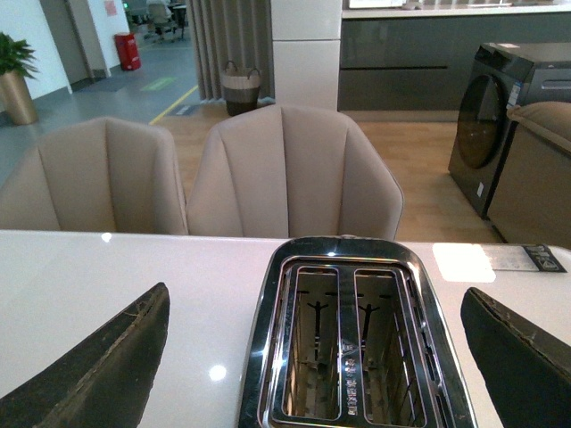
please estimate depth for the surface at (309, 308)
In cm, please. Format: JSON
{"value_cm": 37}

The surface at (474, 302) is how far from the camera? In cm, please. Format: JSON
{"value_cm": 9}

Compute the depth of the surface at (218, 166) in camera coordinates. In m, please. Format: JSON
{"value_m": 0.81}

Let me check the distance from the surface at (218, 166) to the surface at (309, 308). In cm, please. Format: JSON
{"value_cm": 52}

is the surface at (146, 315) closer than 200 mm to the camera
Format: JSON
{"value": true}

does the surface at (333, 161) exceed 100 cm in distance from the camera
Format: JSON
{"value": false}

